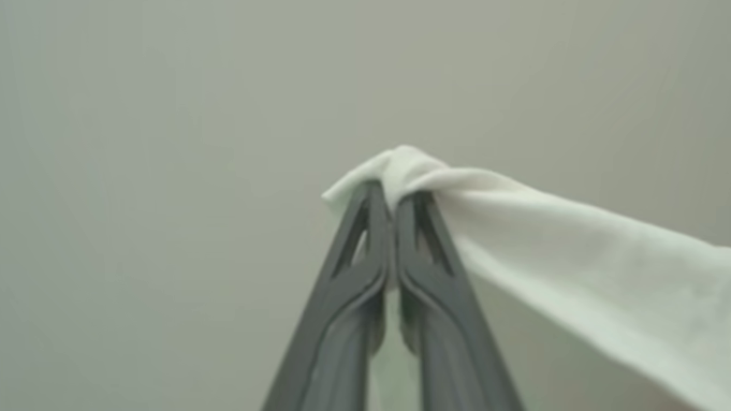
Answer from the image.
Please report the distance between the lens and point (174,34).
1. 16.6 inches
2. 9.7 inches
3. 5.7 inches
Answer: 1.
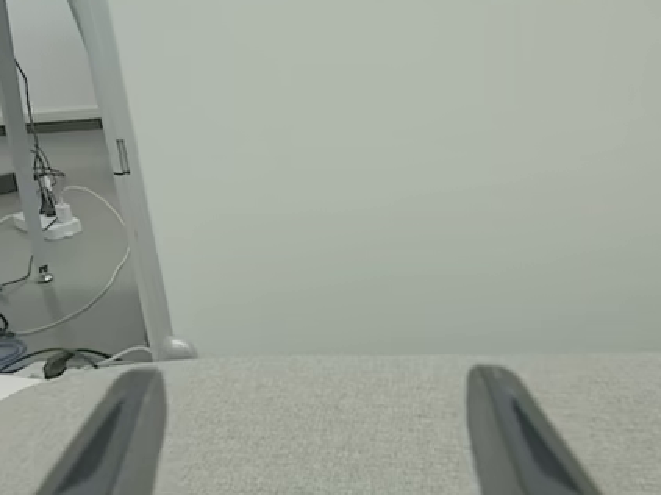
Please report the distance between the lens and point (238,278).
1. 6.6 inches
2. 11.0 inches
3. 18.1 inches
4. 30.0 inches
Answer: 4.
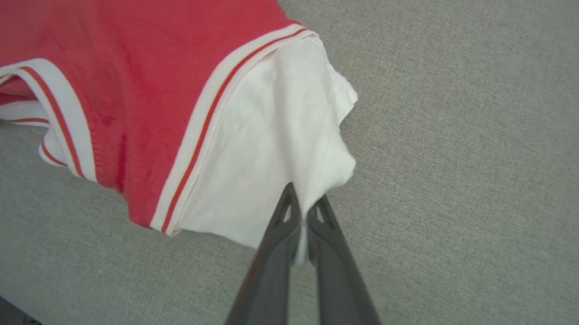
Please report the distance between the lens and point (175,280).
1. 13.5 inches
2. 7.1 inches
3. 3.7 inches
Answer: 2.
